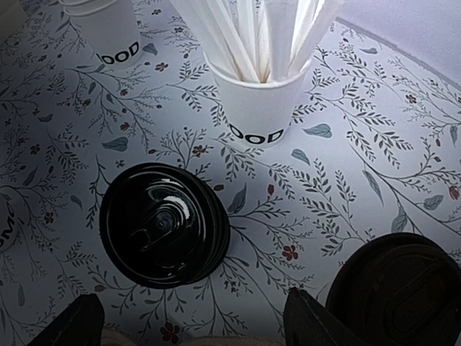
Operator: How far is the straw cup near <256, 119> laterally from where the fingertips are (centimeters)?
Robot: About 5.8 cm right.
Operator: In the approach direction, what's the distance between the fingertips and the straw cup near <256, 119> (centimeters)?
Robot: 17.3 cm.
